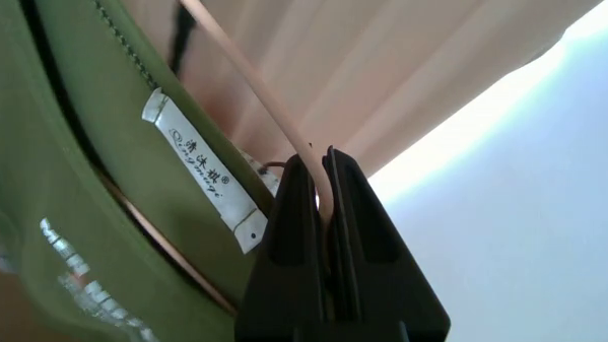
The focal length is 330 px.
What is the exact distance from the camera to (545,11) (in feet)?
2.38

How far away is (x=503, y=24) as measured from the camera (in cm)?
75.5

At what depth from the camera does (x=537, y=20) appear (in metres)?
0.74

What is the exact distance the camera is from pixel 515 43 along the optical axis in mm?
792

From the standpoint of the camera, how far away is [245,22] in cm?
77.5

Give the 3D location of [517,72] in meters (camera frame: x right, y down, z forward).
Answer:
(0.549, -0.254, 0.857)

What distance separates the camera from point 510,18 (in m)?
0.74

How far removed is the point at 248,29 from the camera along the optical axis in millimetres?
793

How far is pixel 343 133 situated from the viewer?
1116mm

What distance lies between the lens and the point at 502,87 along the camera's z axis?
34.59 inches

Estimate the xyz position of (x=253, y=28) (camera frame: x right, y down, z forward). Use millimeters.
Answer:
(-123, -344, 795)
